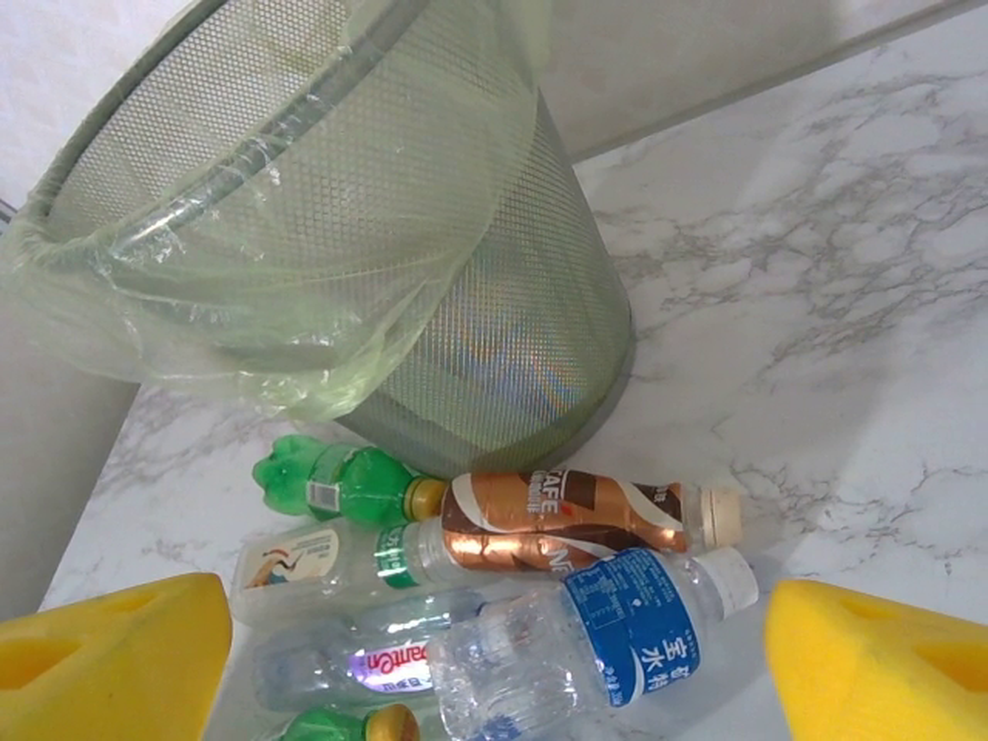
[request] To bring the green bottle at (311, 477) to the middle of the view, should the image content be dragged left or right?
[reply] right
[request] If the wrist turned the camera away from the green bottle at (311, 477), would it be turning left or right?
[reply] right
